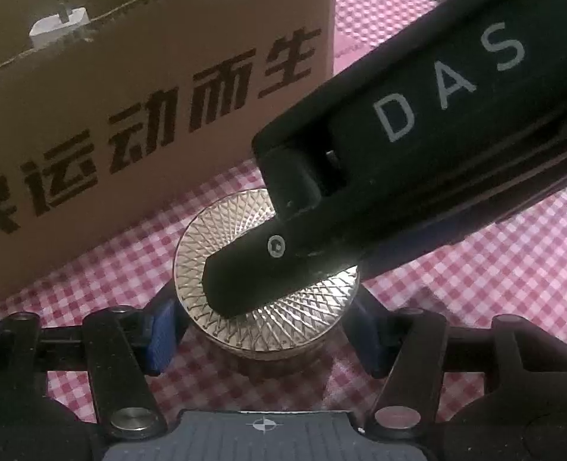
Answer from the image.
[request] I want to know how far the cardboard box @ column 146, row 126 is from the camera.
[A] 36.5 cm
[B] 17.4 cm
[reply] B
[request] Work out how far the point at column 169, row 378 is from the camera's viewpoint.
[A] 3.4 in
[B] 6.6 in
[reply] B
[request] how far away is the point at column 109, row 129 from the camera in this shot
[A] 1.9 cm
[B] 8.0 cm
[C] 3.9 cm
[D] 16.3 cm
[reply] D
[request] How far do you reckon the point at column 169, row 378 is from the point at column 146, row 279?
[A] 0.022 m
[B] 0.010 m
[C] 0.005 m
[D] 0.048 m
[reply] D
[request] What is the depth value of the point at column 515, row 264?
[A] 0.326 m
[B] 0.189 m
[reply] B
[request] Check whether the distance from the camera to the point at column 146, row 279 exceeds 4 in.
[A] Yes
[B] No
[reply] A
